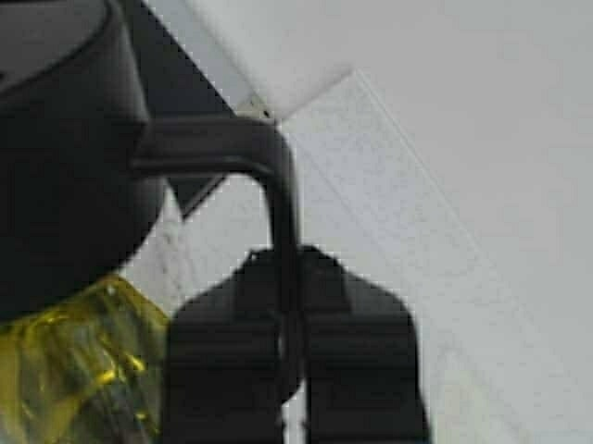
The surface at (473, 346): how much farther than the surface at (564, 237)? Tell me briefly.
8.8 cm farther.
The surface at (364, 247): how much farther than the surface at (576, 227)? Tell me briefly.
9.4 cm farther.
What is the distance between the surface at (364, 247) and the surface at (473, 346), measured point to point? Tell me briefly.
Roughly 15.8 cm.
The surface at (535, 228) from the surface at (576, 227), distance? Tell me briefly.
Around 3.6 cm.
